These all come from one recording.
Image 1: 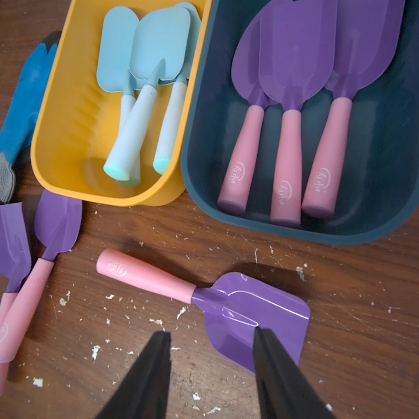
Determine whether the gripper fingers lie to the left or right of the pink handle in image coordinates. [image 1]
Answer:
Right
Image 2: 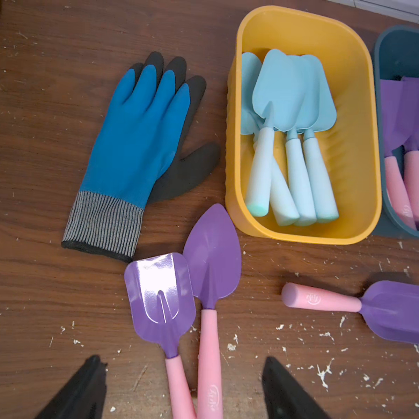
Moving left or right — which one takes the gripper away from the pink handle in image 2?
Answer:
Left
